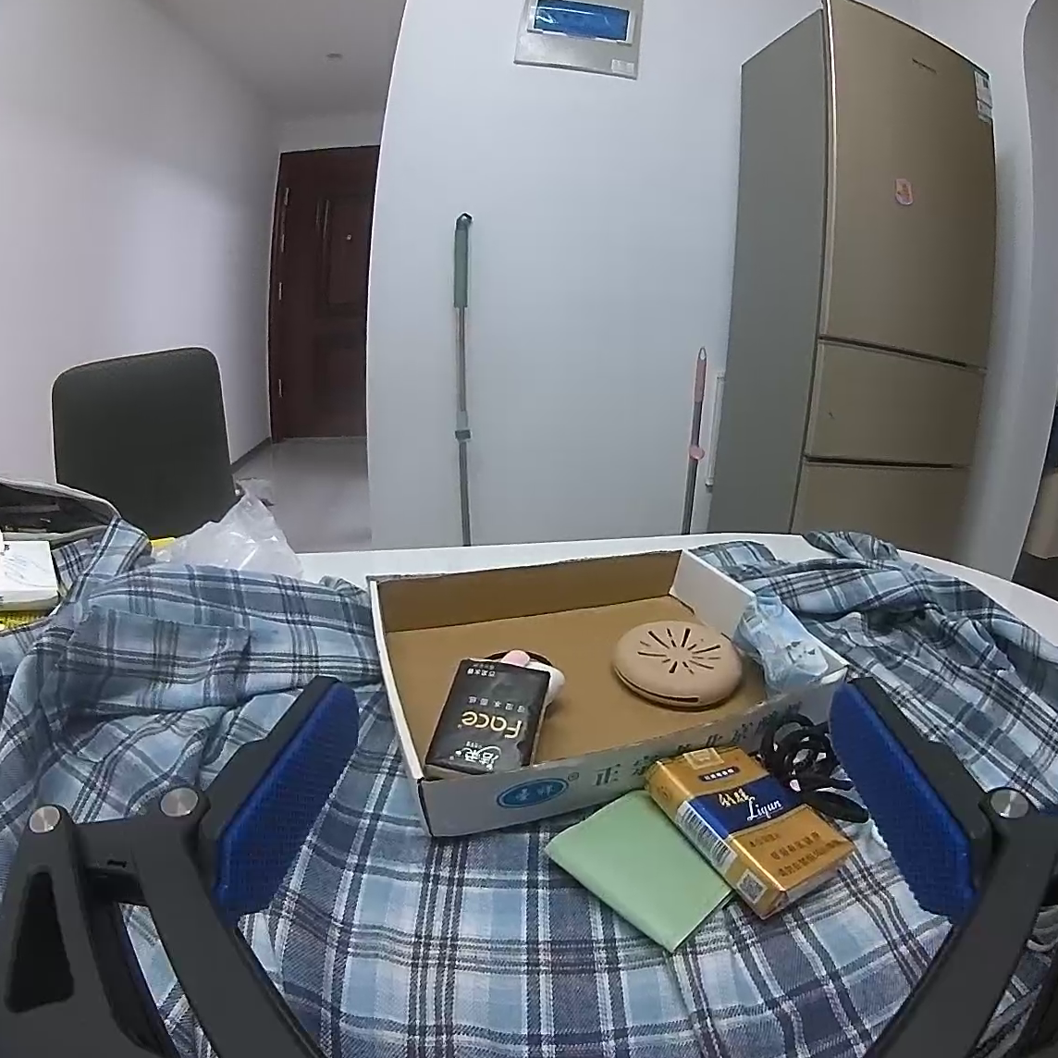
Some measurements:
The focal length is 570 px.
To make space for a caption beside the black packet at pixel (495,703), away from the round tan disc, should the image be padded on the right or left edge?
left
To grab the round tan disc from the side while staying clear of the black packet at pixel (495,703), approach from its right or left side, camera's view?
right
